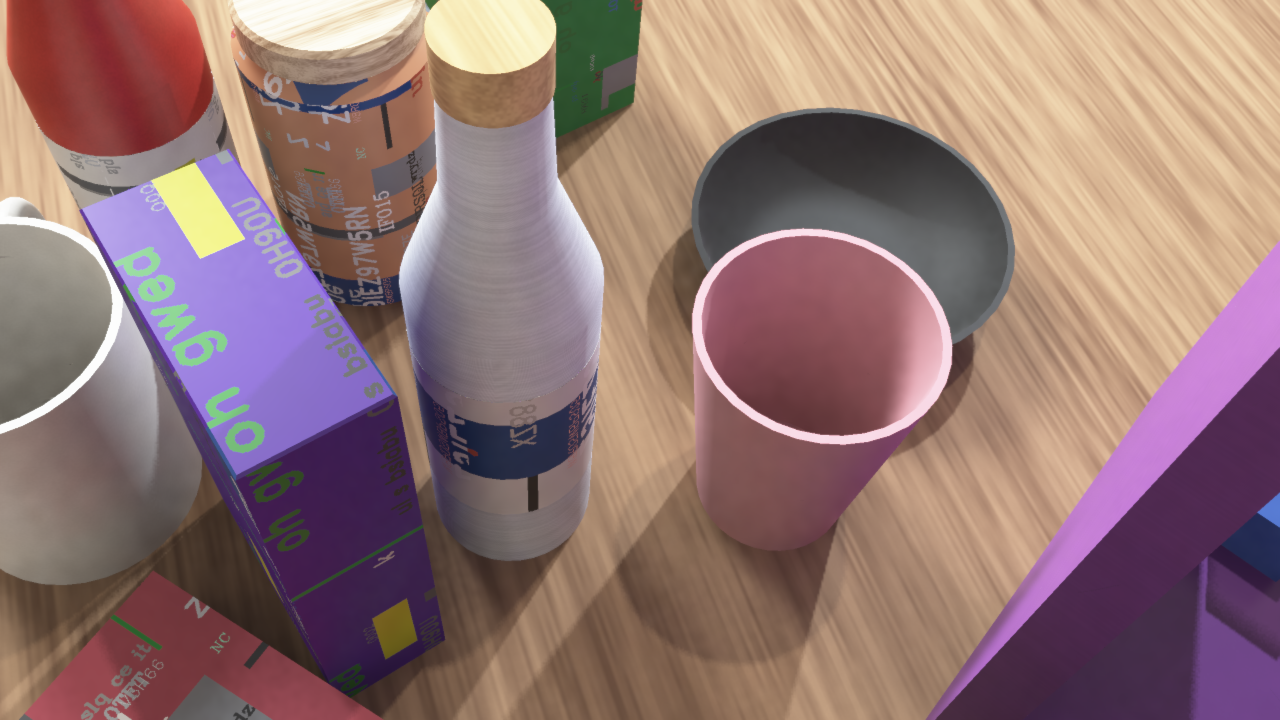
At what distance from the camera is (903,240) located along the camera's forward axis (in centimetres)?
54.3

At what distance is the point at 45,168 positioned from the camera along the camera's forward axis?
53.7cm

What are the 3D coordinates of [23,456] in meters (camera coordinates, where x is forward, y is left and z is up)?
(0.359, 0.187, -0.029)

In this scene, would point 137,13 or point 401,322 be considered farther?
point 401,322

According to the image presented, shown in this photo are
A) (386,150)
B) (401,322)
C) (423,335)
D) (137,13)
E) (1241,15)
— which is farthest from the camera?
(1241,15)

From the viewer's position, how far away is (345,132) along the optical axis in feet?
1.362

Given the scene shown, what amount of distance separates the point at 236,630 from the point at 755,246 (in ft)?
0.712

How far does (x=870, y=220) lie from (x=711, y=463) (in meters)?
0.182

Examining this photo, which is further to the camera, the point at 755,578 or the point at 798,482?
the point at 755,578

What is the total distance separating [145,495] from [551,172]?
21.1cm

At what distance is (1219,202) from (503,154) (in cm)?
42.8

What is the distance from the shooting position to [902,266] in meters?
0.402

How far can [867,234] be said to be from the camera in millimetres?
543

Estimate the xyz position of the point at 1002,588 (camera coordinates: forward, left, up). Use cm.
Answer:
(45.5, -13.9, -8.8)

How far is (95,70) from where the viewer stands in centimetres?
36.9

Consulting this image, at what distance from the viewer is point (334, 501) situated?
30.7 centimetres

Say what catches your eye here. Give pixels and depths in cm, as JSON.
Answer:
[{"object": "mug", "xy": [95, 437], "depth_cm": 37.5}, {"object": "box", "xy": [280, 412], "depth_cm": 28.3}]

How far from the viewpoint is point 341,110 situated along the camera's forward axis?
1.333 feet
